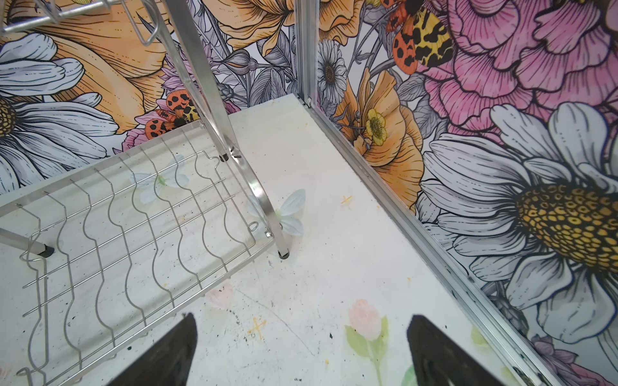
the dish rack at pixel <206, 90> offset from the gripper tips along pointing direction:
5in.
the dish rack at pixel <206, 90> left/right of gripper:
Left.
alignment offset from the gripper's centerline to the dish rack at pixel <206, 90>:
Left: 3in; up: 3in.
